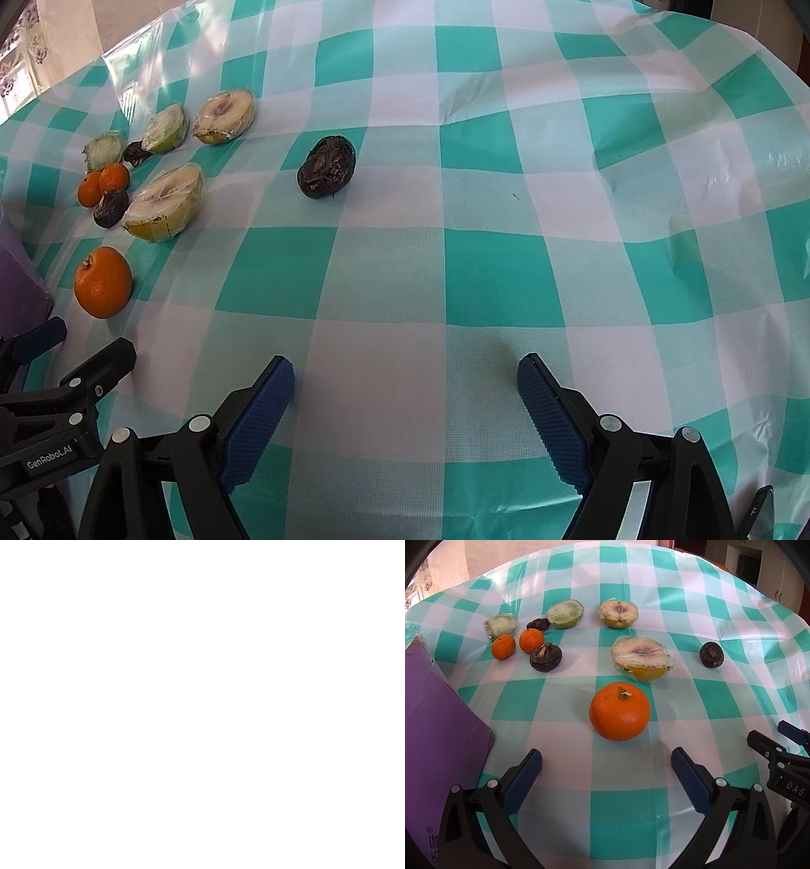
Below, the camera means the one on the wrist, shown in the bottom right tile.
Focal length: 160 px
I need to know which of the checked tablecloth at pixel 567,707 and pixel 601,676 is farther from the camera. Pixel 601,676
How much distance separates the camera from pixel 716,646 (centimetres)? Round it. Roughly 17 cm
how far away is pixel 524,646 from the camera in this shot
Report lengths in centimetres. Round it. Roughly 18 cm
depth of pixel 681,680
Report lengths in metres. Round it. Roughly 0.16 m
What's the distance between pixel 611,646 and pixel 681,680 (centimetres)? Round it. Roughly 10 cm
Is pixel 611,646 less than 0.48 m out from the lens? Yes
